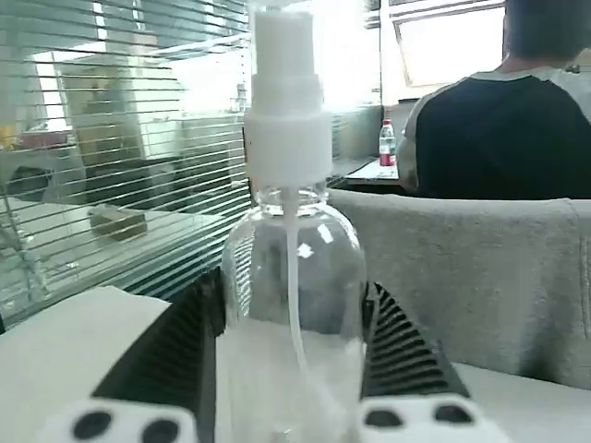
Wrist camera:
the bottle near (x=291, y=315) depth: 11.8 centimetres.
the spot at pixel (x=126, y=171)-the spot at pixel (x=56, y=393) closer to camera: The spot at pixel (x=56, y=393).
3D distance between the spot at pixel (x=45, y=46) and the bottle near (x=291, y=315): 83.6 centimetres.
